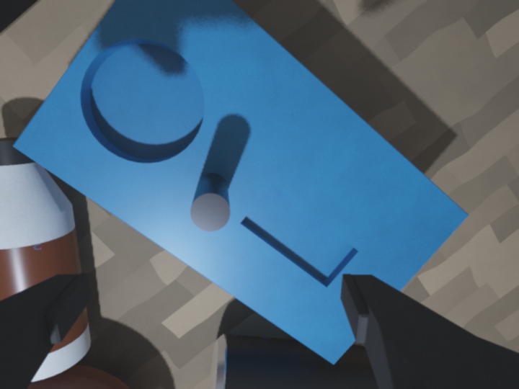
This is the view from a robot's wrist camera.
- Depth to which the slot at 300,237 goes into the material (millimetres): 7
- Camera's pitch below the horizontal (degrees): 76
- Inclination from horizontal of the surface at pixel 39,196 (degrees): 58
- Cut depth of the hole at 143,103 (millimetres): 13
